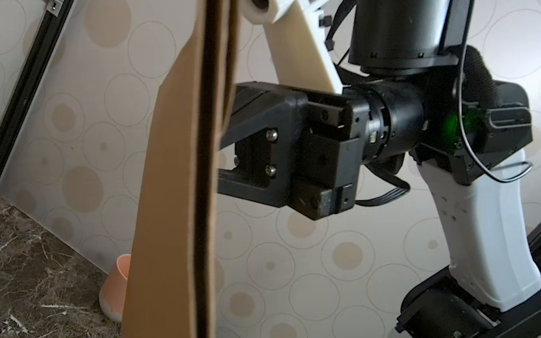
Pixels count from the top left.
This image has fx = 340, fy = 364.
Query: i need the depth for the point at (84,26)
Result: 68.7cm
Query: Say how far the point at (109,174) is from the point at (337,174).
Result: 65.6cm
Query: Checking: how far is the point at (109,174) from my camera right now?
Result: 72.8cm
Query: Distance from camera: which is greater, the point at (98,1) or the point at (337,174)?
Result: The point at (98,1)
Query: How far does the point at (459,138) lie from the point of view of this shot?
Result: 28.4cm
